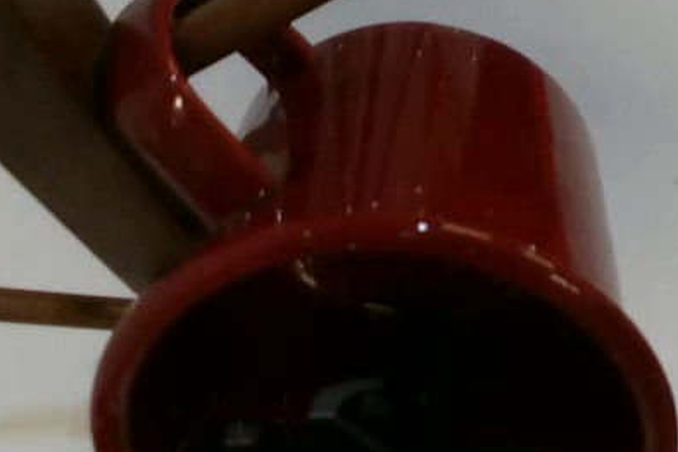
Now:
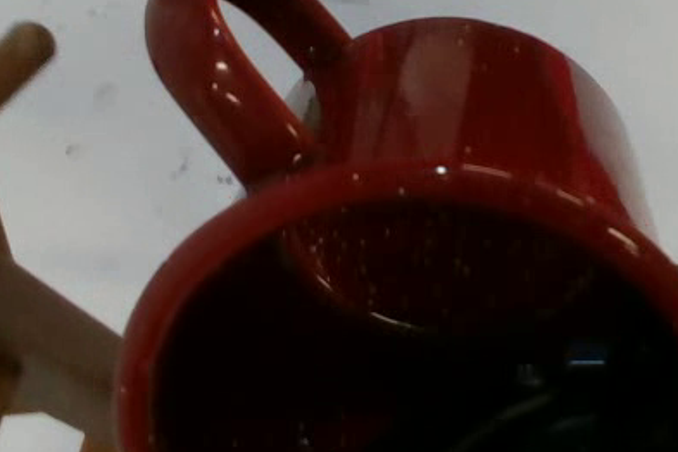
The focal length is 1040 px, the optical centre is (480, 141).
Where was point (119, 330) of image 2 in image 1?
hidden
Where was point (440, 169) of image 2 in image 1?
moved
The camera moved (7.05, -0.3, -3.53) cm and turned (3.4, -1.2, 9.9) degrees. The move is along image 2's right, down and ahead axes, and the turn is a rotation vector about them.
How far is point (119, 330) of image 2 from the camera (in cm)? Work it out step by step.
Same point in image 1: hidden, so can't triangulate
Depth by eye ≈ 50.8 cm
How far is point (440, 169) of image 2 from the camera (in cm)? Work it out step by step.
Same point in image 1: it moved, so can't triangulate
Depth by eye ≈ 12.9 cm
